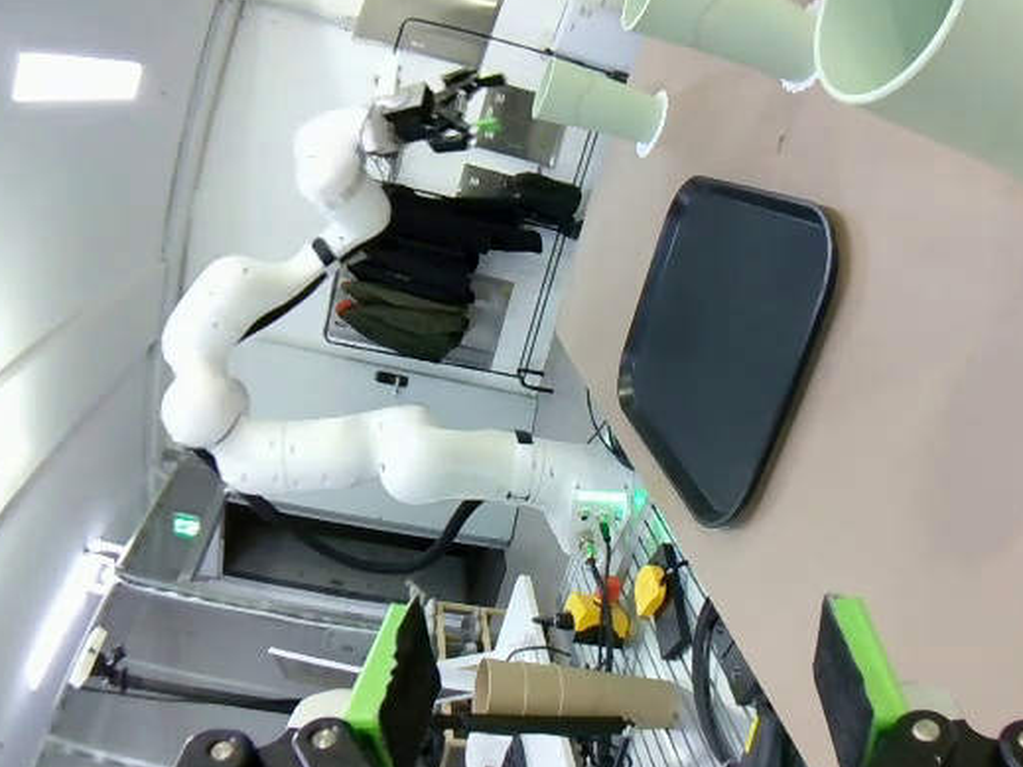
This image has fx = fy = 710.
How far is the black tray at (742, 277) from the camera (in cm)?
61.5
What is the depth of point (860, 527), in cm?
40.8
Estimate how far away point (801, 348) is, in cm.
48.0
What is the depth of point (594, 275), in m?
1.03
